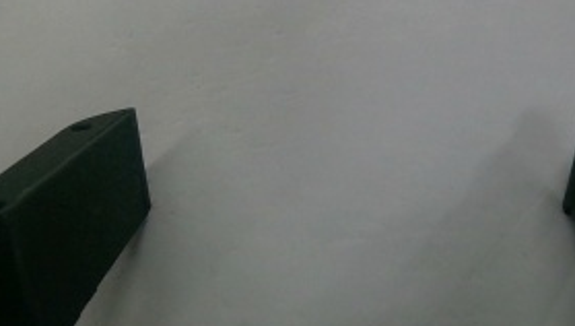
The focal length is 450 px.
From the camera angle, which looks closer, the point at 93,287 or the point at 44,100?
the point at 93,287

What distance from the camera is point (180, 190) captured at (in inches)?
3.98

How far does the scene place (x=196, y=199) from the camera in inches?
3.93

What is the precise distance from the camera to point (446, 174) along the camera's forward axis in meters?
0.098

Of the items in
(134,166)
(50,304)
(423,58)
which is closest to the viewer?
(50,304)

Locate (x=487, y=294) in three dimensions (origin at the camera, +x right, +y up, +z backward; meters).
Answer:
(0.040, -0.026, -0.088)

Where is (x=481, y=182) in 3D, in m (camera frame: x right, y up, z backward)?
(0.043, -0.004, -0.097)

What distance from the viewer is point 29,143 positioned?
0.354ft

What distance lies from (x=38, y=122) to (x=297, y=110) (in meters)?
0.061

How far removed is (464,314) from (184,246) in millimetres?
58

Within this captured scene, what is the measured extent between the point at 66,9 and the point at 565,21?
0.134 meters

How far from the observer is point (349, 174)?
0.100m

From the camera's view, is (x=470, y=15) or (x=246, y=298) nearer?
(x=246, y=298)

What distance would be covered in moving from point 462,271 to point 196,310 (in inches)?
2.13

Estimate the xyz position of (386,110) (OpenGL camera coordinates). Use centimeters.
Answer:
(2.4, 1.3, -10.5)

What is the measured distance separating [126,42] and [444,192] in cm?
8.7

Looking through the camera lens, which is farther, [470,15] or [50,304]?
[470,15]

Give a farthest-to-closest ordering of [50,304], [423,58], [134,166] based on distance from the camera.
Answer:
[423,58], [134,166], [50,304]

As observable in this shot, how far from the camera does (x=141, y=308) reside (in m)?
0.092

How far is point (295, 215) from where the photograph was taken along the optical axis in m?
0.097

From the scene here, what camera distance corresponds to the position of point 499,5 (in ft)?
0.379

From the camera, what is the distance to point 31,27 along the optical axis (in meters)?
0.120
